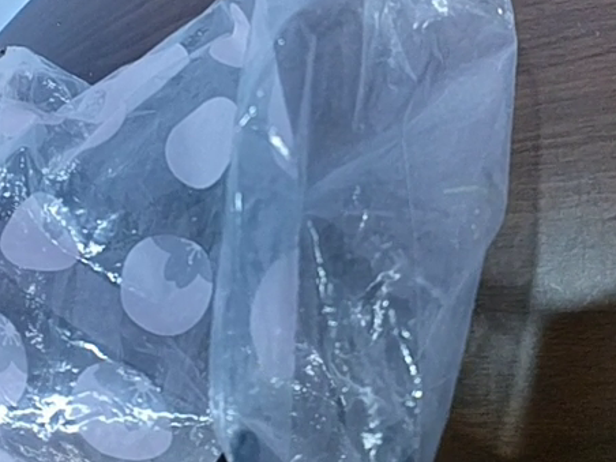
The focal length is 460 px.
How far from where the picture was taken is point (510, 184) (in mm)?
126

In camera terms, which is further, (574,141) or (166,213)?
(166,213)

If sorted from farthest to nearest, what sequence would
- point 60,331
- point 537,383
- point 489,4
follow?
point 60,331 > point 489,4 > point 537,383

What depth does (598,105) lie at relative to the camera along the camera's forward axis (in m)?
0.12

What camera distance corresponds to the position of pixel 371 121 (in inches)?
5.79

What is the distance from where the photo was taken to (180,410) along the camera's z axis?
0.15m

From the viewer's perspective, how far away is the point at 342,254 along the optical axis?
135mm

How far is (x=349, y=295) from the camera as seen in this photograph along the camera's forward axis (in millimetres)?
130

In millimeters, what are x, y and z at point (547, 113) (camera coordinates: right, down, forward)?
(73, -34, 124)

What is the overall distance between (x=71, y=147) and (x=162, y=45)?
82 millimetres

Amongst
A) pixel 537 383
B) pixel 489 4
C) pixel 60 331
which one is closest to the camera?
pixel 537 383

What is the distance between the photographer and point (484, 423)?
115mm

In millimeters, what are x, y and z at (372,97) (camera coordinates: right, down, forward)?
(22, -45, 150)

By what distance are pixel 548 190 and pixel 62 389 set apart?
18.7 cm

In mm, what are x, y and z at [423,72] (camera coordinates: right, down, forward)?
(39, -52, 145)

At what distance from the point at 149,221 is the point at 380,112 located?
0.10m

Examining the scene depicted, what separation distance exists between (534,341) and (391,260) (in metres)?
0.05

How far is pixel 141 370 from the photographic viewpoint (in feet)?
0.51

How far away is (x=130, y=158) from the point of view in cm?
18.0

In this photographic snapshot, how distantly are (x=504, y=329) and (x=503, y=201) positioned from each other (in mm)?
37

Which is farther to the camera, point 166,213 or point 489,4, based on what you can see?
point 166,213

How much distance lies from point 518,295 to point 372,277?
42mm

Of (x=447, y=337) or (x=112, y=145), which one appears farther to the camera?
(x=112, y=145)
